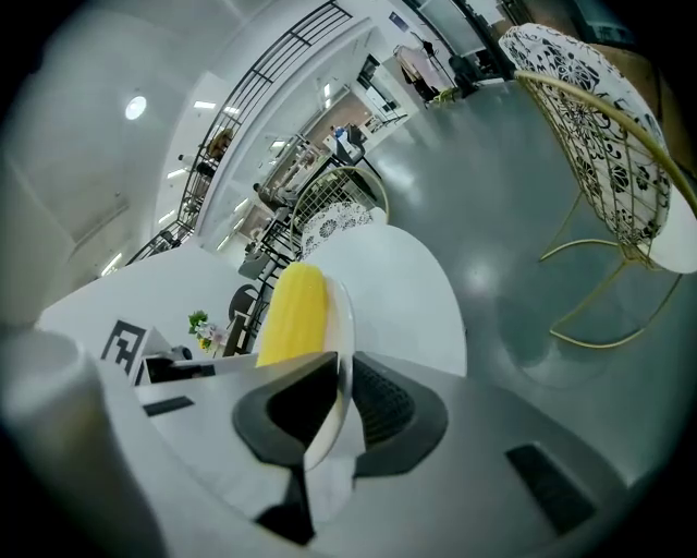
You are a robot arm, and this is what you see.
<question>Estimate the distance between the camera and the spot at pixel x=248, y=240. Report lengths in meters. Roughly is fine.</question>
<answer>5.2 m</answer>
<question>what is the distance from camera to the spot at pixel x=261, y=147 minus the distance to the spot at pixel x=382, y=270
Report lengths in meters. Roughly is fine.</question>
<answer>3.4 m</answer>
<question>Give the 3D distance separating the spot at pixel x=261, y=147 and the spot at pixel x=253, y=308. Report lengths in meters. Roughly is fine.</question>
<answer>4.4 m</answer>
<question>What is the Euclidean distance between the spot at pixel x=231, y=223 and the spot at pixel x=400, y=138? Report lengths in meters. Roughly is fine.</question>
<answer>5.4 m</answer>
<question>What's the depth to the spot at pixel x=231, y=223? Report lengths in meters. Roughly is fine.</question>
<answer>4.7 m</answer>
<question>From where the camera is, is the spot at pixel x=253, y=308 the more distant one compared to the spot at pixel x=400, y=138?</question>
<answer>no</answer>
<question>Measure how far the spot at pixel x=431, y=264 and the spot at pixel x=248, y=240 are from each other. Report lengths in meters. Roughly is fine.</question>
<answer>6.3 m</answer>
